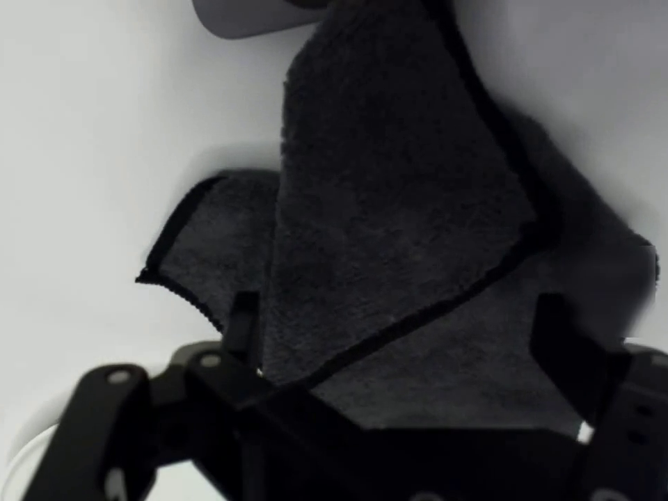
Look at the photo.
larger camera distance point <488, 178> or point <609, 460>: point <488, 178>
point <243, 309> z-depth: 5.5 inches
point <147, 257> camera distance: 8.2 inches
Euclidean point <321, 342>–point <147, 257>: 3.2 inches
deeper of point <266, 243> and point <300, 99>: point <266, 243>
depth to point <321, 342>: 7.3 inches
